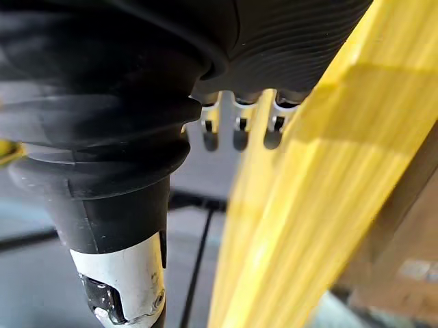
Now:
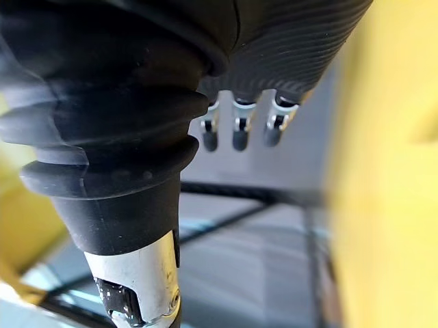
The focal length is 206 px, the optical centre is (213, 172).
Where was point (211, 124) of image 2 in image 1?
on the gripper
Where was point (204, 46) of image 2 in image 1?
on the gripper
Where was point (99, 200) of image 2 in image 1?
on the gripper
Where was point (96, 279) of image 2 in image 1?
on the gripper
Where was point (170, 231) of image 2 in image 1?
on the gripper
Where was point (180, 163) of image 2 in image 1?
on the gripper
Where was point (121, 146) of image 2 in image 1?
on the gripper
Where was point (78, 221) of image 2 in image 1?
on the gripper
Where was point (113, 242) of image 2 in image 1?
on the gripper
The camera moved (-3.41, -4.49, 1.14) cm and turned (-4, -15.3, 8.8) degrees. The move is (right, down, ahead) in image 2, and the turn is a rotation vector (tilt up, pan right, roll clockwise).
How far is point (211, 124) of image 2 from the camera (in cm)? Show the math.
Same point in image 1: it moves with the camera, so can't triangulate
Depth by eye: about 17.0 cm
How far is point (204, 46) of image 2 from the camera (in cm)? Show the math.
Same point in image 1: it moves with the camera, so can't triangulate
Depth by eye: about 5.2 cm
